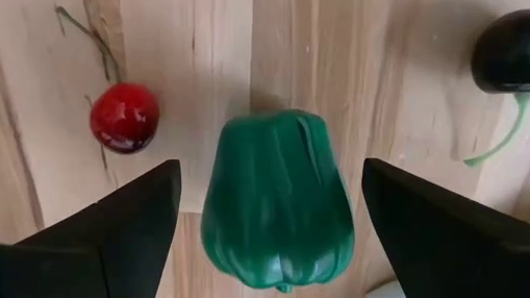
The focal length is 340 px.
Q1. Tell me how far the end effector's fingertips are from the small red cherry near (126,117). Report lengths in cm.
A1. around 5 cm

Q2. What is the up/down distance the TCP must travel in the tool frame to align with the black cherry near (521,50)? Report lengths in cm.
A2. up 4 cm

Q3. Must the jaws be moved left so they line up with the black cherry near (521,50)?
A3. no

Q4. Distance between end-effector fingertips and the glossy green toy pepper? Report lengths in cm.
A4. around 2 cm

